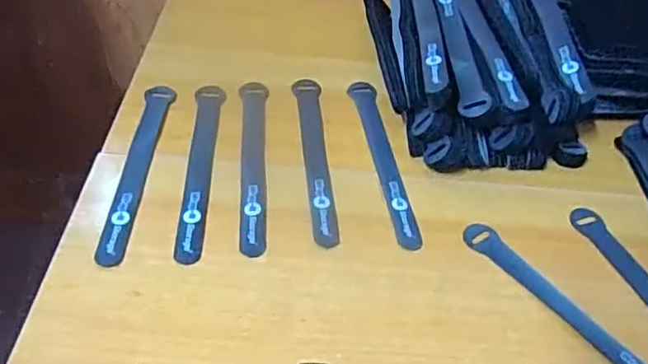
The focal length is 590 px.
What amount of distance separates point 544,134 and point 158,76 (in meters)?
0.353

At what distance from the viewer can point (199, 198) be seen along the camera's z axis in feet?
1.516

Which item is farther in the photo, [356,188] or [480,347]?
[356,188]

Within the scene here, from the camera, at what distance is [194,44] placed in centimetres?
57.5

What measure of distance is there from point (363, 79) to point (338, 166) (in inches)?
4.85

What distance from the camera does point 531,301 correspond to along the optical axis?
41.8 cm

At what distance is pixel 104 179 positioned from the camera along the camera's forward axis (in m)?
0.467

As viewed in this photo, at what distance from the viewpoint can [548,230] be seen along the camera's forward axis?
47.0 centimetres

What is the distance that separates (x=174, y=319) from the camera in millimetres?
391

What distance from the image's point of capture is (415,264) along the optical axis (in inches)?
17.12

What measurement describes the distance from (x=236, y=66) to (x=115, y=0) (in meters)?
0.254

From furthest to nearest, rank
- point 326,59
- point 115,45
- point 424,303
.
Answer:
point 115,45
point 326,59
point 424,303

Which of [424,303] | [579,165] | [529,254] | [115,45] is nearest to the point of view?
[424,303]

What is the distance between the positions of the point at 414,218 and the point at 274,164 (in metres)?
0.125

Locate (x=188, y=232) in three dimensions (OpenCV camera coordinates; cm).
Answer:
(-10.1, 3.8, 43.7)

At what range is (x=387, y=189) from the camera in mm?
482

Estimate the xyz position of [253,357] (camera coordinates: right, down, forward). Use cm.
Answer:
(-4.5, 11.2, 37.5)

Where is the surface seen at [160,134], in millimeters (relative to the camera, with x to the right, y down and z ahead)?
(-142, -41, 508)

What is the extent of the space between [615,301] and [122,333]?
346 millimetres

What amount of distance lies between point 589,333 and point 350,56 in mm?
342

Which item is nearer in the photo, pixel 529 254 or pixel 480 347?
pixel 480 347

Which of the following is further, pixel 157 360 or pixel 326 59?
pixel 326 59

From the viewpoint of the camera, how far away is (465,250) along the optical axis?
44.6 cm
